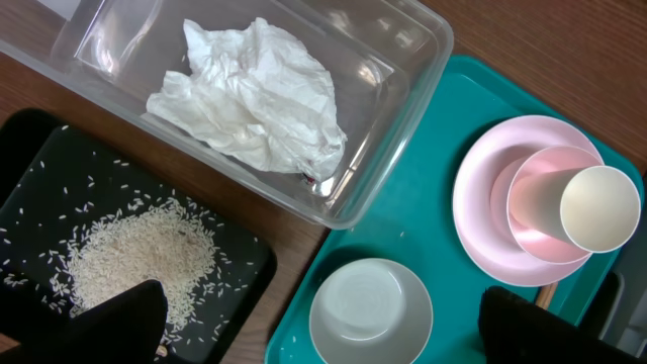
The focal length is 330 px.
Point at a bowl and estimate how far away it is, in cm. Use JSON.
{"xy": [371, 311], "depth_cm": 36.0}
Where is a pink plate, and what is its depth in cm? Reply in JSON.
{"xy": [524, 134], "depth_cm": 36.8}
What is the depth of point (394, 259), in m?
0.36
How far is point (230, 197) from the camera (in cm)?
34.4
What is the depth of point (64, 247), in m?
0.32
